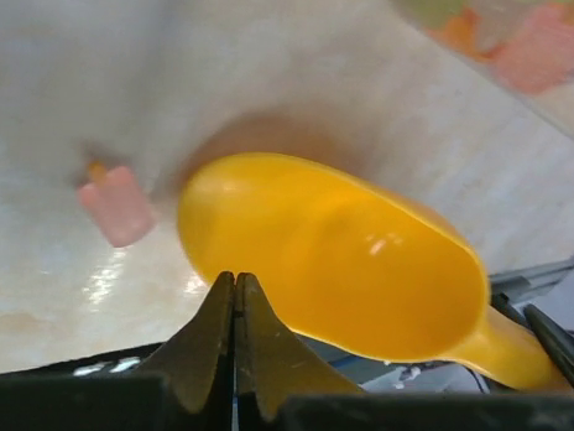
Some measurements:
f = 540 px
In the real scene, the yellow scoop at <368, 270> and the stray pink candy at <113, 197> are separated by 10.3 cm, point to point.
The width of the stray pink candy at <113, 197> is 1.5 cm.
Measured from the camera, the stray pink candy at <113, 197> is 14.3 cm away.
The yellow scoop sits 20.0 cm from the camera.
